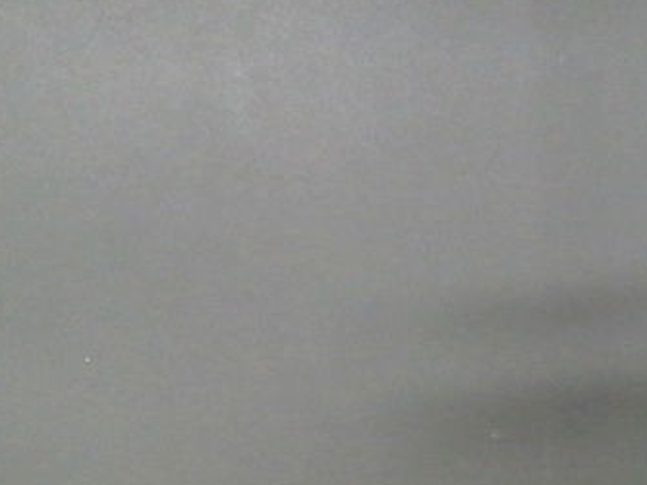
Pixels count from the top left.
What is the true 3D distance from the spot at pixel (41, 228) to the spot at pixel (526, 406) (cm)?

39.9cm

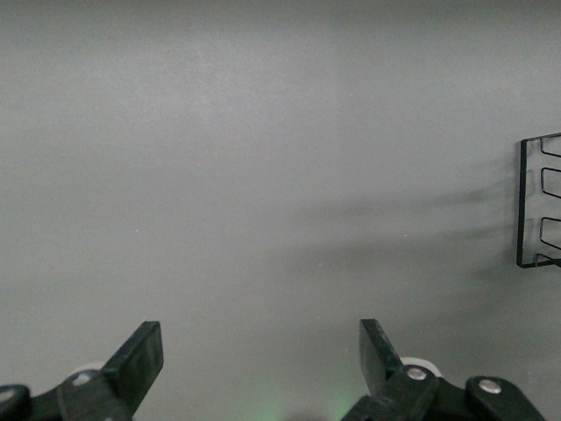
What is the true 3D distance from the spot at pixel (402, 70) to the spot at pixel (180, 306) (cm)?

55.7cm

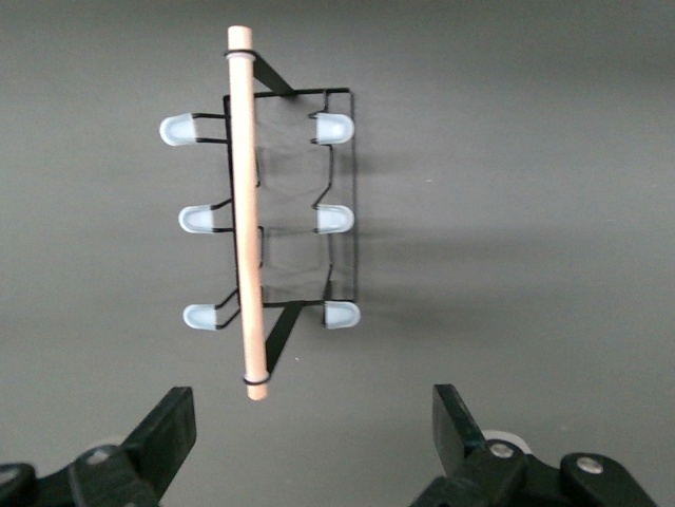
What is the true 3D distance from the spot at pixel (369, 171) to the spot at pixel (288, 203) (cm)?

9.3cm

